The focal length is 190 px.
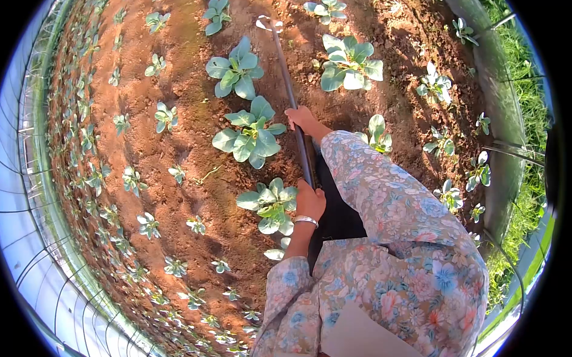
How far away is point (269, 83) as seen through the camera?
1.028 m

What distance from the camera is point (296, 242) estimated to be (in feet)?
1.320

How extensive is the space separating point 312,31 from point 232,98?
0.679 meters

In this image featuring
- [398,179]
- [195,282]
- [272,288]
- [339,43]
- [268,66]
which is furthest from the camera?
[195,282]

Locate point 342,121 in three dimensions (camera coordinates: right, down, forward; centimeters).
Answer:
(35.1, -34.7, 108.0)

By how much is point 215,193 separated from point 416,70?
66.24 inches

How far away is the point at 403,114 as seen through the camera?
1043mm

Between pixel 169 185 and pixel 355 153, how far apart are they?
1503 mm

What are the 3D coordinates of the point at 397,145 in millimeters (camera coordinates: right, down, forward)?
(770, -215, 1099)

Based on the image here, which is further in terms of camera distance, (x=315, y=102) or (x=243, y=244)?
(x=243, y=244)

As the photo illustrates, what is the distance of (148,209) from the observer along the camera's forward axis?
134.2 centimetres

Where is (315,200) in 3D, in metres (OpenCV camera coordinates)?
(0.068, 0.051, 0.418)

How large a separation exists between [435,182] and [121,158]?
275.2 centimetres

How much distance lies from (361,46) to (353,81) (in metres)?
0.213

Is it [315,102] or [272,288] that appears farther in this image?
[315,102]

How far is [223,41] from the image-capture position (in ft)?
3.139

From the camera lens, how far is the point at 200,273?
152.2 centimetres

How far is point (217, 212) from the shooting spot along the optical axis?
1301 mm

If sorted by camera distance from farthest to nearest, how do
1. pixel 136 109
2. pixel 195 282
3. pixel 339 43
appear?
pixel 195 282 → pixel 136 109 → pixel 339 43

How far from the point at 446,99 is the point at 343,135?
1.149m

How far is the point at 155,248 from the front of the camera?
1567 millimetres

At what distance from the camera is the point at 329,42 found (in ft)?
2.557
